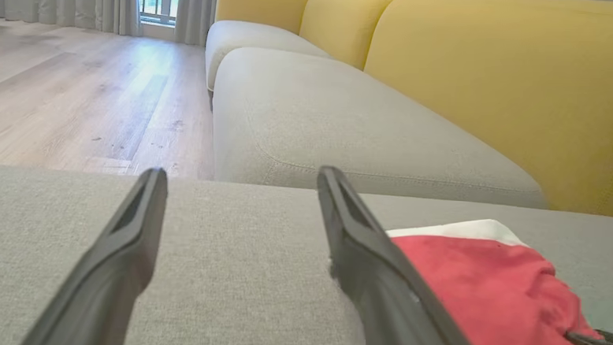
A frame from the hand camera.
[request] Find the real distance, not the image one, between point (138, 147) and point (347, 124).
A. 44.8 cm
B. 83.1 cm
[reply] B
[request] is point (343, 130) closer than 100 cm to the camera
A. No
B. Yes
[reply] B
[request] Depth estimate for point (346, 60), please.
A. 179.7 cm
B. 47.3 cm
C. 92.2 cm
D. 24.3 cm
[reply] A
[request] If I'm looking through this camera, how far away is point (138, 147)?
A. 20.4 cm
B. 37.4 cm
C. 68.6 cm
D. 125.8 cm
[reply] D
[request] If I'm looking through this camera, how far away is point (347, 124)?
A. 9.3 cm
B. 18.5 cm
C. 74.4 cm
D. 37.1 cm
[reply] C
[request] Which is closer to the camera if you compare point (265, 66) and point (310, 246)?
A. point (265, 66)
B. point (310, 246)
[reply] B
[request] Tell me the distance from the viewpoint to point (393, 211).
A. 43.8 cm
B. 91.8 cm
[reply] A
